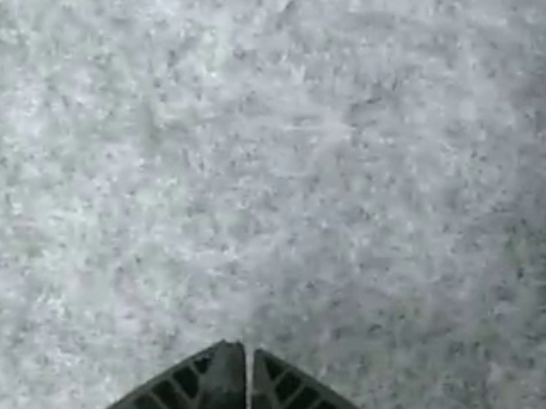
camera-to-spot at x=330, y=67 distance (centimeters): 14
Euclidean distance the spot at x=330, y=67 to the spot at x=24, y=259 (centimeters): 7
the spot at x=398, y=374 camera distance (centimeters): 14
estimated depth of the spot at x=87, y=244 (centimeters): 14
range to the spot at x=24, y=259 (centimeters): 14
